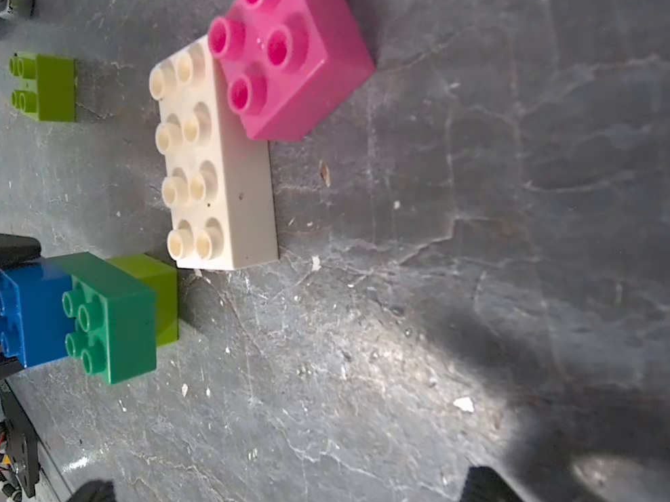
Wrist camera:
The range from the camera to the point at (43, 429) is 37 cm.
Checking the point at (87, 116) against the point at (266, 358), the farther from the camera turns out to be the point at (87, 116).
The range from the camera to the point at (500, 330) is 10 cm.
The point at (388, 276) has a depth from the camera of 12 cm.
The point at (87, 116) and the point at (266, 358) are 17 cm apart.
